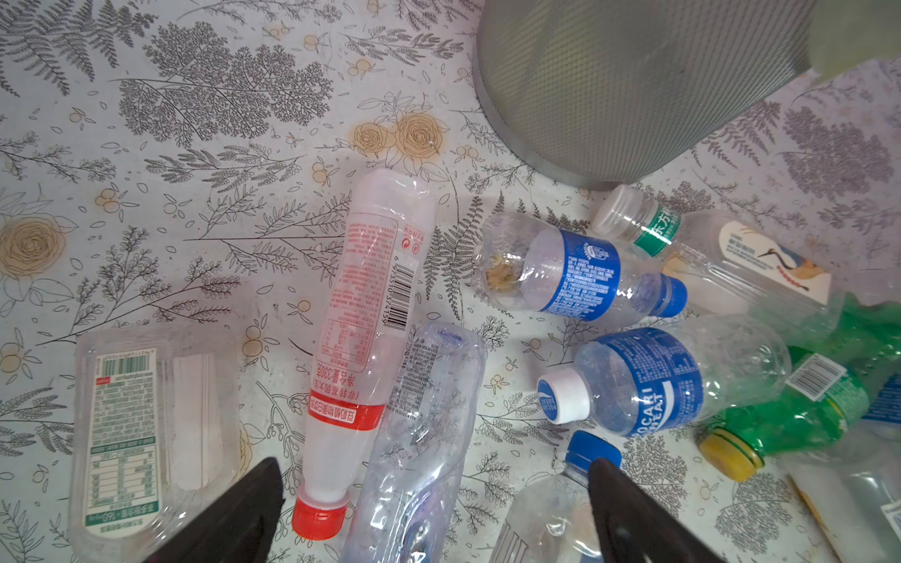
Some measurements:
> What would a ruler say the Pocari Sweat bottle near (552, 270) is, lengthwise? Answer in millimetres.
I'd guess 159 millimetres.
> How much is the distance from the blue label near (583, 298) to the Pocari Sweat bottle near (552, 270)? Answer in millimetres.
roughly 30 millimetres
> I want to know how far the blue label near (583, 298) is from the camera. Answer in millimetres.
207 millimetres.
> What's the depth of the Pocari Sweat bottle near (552, 270) in this frame? Answer in millimetres.
Estimated at 198 millimetres.
